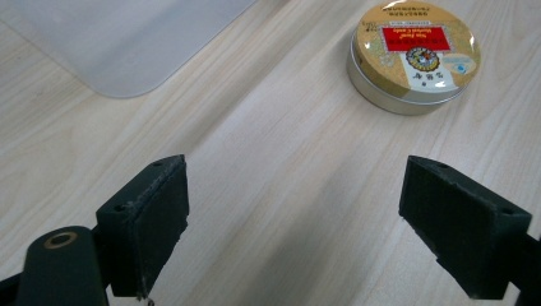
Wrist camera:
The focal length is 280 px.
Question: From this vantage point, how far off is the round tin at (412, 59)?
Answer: From the viewpoint of this photo, the round tin at (412, 59) is 15.0 cm away.

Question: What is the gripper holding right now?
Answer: It isn't holding anything; its jaws are open.

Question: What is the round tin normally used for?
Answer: Storing herbal candies.

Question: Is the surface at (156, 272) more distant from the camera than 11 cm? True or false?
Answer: false

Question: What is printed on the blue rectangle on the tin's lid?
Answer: The rectangle is red, not blue.

